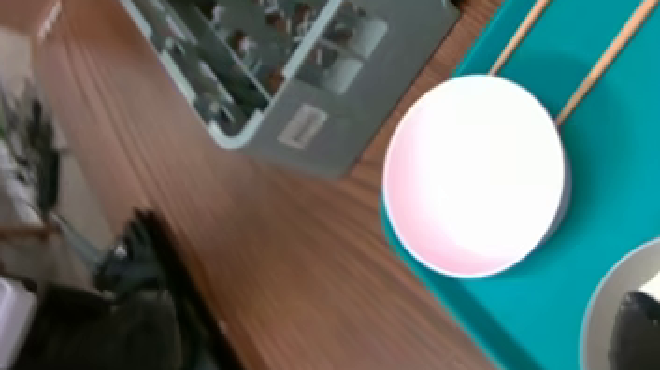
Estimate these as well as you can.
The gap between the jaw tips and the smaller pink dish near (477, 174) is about 0.305 metres.
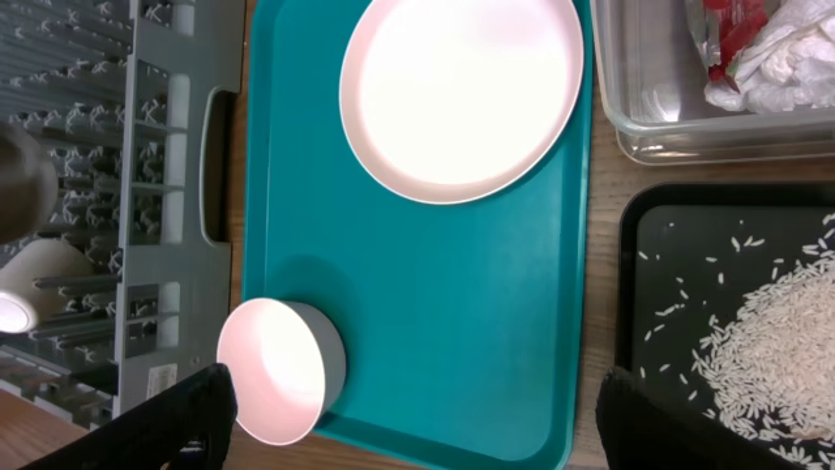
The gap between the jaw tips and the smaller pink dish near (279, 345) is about 0.325 metres.
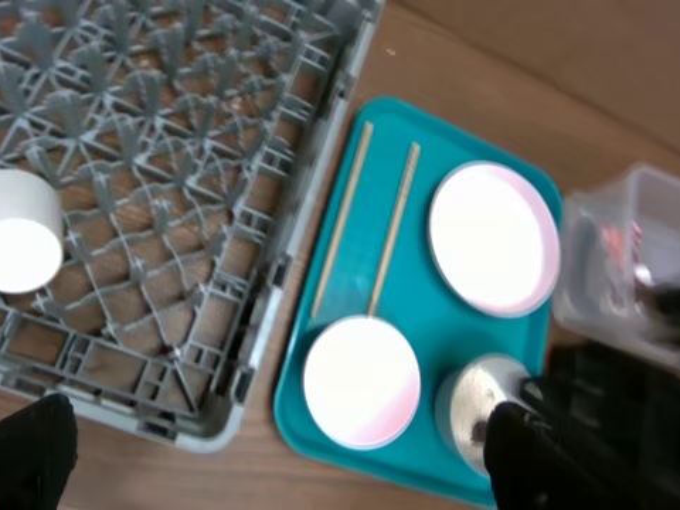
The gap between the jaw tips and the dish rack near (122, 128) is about 0.375 metres.
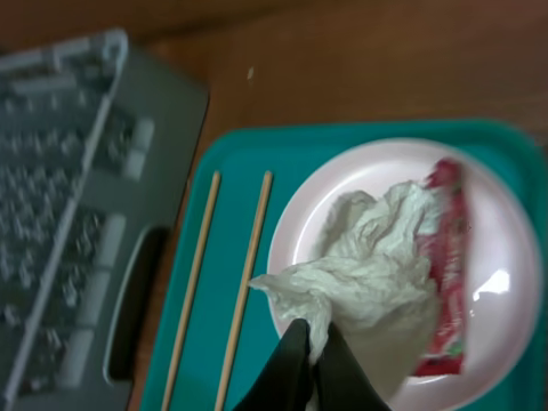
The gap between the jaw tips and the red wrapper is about 0.164 metres.
